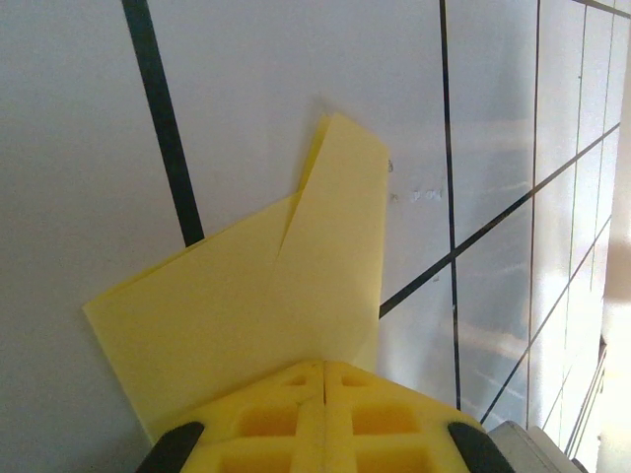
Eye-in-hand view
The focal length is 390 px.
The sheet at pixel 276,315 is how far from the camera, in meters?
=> 0.086 m
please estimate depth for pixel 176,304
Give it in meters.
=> 0.069 m
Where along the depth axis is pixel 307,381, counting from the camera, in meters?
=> 0.079 m
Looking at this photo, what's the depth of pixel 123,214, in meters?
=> 0.061 m
